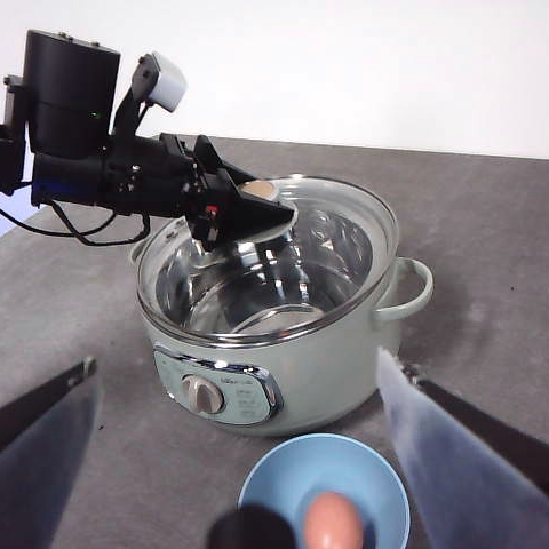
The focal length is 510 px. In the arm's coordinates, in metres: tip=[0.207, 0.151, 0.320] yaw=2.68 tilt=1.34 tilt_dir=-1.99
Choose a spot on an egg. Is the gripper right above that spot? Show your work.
Egg: pixel (332, 520)
Where the gripper would land: below the image
Gap right in the image ≈ 0.021 m
Gap up in the image ≈ 0.106 m
Image right, in the arm's axes = (cos(yaw), sin(yaw)) = (cos(2.68), sin(2.68)) = (-0.895, 0.445)
Image up, in the arm's axes = (-sin(yaw), cos(yaw)) = (-0.445, -0.895)
Move = gap right · image right + gap up · image up = 0.021 · (-0.895, 0.445) + 0.106 · (-0.445, -0.895) = (-0.066, -0.086) m
Target = tip + move = (0.207, 0.151) + (-0.066, -0.086) = (0.141, 0.065) m
Distance to move = √((-0.066)² + (-0.086)²) = 0.108 m
Lined up (within 0.02 m)? 0.108 ≥ 0.02, so no
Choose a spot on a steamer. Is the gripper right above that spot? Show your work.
Steamer: pixel (326, 366)
Where the gripper would land: below the image
Gap right in the image ≈ 0.033 m
Gap up in the image ≈ 0.198 m
Image right, in the arm's axes = (cos(yaw), sin(yaw)) = (cos(2.68), sin(2.68)) = (-0.895, 0.445)
Image up, in the arm's axes = (-sin(yaw), cos(yaw)) = (-0.445, -0.895)
Move = gap right · image right + gap up · image up = 0.033 · (-0.895, 0.445) + 0.198 · (-0.445, -0.895) = (-0.118, -0.163) m
Target = tip + move = (0.207, 0.151) + (-0.118, -0.163) = (0.089, -0.012) m
Distance to move = √((-0.118)² + (-0.163)²) = 0.201 m
Lined up (within 0.02 m)? 0.201 ≥ 0.02, so no
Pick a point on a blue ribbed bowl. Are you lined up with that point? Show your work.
Blue ribbed bowl: pixel (372, 482)
Where the gripper would land: below the image
Gap right in the image ≈ 0.055 m
Gap up in the image ≈ 0.138 m
Image right, in the arm's axes = (cos(yaw), sin(yaw)) = (cos(2.68), sin(2.68)) = (-0.895, 0.445)
Image up, in the arm's axes = (-sin(yaw), cos(yaw)) = (-0.445, -0.895)
Move = gap right · image right + gap up · image up = 0.055 · (-0.895, 0.445) + 0.138 · (-0.445, -0.895) = (-0.111, -0.099) m
Target = tip + move = (0.207, 0.151) + (-0.111, -0.099) = (0.096, 0.052) m
Distance to move = √((-0.111)² + (-0.099)²) = 0.149 m
Lined up (within 0.02 m)? 0.149 ≥ 0.02, so no
